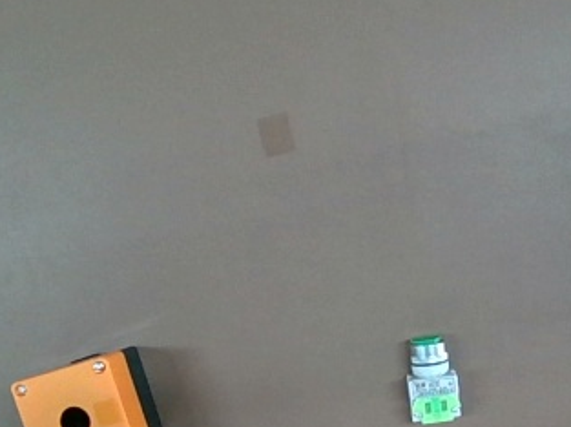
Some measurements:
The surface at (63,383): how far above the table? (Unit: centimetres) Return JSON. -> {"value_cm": 6.2}
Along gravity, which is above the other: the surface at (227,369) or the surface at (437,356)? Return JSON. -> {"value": "surface at (437,356)"}
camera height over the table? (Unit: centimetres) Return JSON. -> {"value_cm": 54.8}
